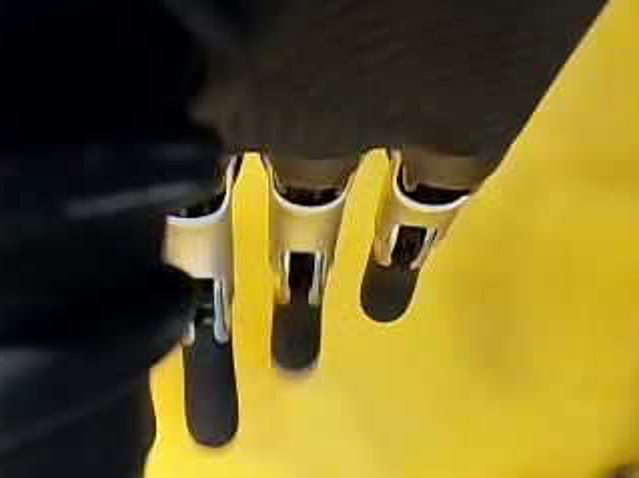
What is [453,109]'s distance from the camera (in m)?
0.079

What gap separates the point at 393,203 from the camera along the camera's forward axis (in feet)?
0.432

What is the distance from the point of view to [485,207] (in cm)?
23.7

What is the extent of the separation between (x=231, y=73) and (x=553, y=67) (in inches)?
1.53

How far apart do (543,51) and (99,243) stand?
0.174 ft

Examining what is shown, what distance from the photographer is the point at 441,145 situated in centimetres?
8.6

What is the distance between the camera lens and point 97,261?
5.1cm

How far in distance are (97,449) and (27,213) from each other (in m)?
0.023

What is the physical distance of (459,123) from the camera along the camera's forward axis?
0.269ft

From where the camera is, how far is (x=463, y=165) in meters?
0.108

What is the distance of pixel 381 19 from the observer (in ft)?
0.210

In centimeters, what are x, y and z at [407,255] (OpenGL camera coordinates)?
(2.0, -0.4, -14.5)

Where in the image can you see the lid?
(477, 457)

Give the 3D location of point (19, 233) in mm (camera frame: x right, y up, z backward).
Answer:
(-23, 1, -46)
